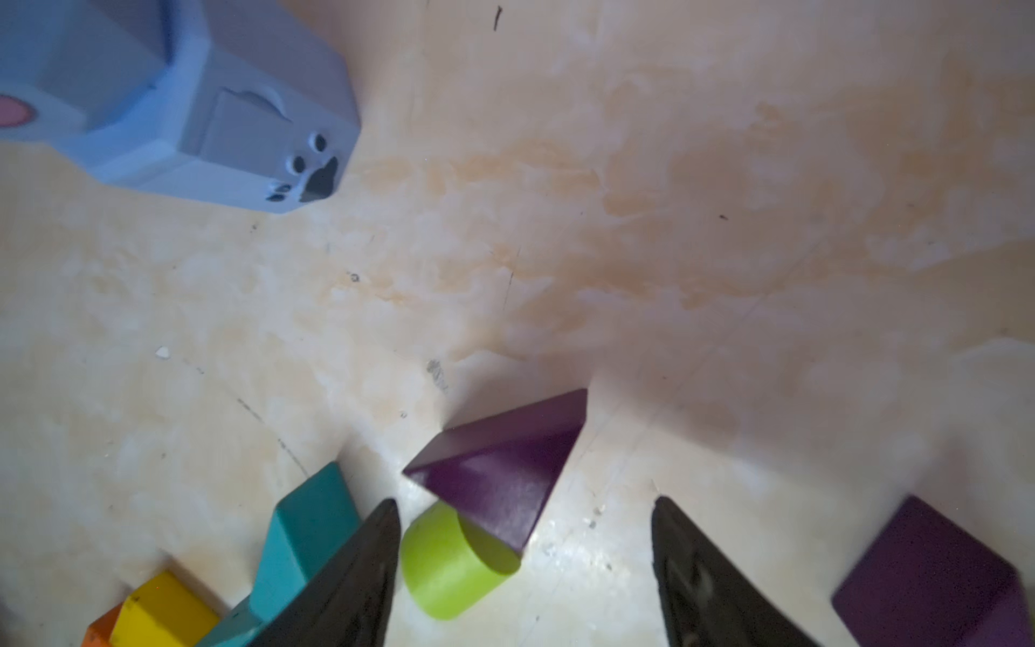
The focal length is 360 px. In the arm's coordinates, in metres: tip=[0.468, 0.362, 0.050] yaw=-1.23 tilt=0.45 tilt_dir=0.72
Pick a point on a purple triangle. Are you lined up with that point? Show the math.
Purple triangle: at (498, 465)
Going straight down, the gripper lands at: (524, 513)
Gap right in the picture ≈ -0.007 m
Gap up in the picture ≈ 0.012 m
Picture right, in the arm's axes = (cos(yaw), sin(yaw)) = (cos(-1.23), sin(-1.23)) = (0.334, -0.942)
Picture up, in the arm's axes = (-sin(yaw), cos(yaw)) = (0.942, 0.334)
Move = gap right · picture right + gap up · picture up = -0.007 · (0.334, -0.942) + 0.012 · (0.942, 0.334) = (0.009, 0.011) m
New position = tip + move = (0.468, 0.362) + (0.009, 0.011) = (0.477, 0.373) m
Length of the move = √(0.009² + 0.011²) = 0.014 m
Lined up (within 0.02 m)? 0.014 < 0.02, so yes
